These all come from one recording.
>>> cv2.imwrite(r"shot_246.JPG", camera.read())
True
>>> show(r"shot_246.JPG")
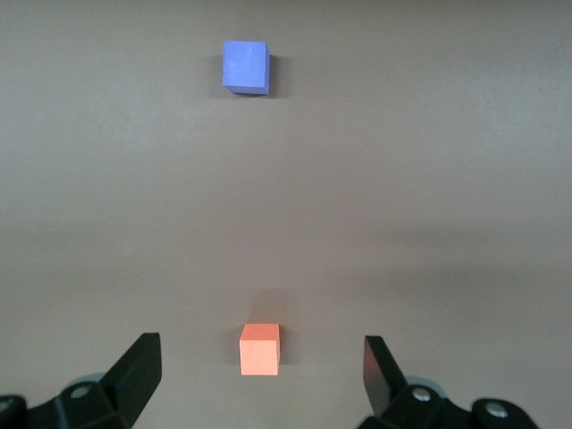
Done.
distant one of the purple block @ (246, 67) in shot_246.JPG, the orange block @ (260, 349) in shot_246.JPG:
The orange block.
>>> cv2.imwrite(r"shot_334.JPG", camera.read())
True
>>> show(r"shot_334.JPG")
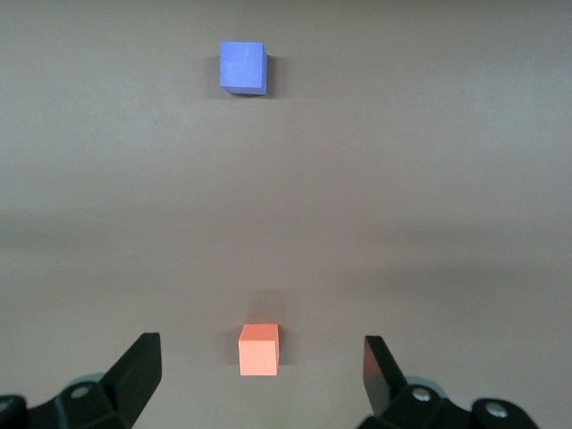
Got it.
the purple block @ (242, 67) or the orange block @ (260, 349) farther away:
The orange block.
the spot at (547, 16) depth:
20 inches.
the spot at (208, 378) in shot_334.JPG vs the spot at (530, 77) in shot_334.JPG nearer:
The spot at (530, 77) in shot_334.JPG.
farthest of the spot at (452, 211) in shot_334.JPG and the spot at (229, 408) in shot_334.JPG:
The spot at (229, 408) in shot_334.JPG.
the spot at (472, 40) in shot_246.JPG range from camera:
20 inches.
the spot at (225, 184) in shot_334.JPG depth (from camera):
22 inches.
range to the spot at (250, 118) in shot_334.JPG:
22 inches.
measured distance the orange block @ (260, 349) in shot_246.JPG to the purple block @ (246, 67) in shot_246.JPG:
17 inches.
